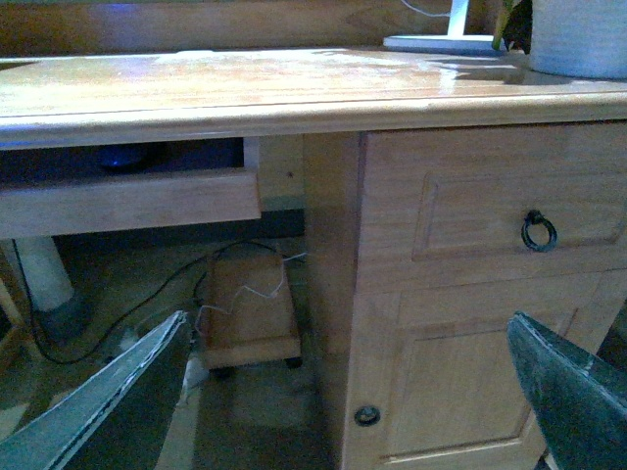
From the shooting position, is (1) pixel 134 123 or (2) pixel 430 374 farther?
(2) pixel 430 374

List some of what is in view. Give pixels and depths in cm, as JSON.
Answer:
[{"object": "pull-out tray", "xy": [128, 201], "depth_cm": 33.6}, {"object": "drawer cabinet", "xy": [470, 225], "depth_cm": 41.6}, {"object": "mouse", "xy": [128, 158], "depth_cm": 33.6}]

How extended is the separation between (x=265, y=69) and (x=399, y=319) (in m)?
0.374

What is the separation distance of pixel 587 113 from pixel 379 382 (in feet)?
1.333

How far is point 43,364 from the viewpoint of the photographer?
1060 millimetres

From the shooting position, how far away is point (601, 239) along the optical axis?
454mm

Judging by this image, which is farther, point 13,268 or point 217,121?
point 13,268

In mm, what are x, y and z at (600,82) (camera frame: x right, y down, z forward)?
(298, -164, 402)

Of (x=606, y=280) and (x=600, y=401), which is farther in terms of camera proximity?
(x=606, y=280)

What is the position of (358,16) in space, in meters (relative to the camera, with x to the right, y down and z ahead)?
(0.092, -0.467, 0.809)

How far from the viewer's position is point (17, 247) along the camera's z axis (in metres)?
0.985

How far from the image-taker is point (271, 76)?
0.468 m

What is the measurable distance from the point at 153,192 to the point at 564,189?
1.342 ft

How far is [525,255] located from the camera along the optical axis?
1.478ft

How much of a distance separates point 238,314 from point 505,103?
0.870 m

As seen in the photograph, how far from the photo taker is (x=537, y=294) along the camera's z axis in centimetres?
49.3

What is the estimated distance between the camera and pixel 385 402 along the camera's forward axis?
0.578 meters

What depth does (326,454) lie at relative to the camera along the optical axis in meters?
0.821
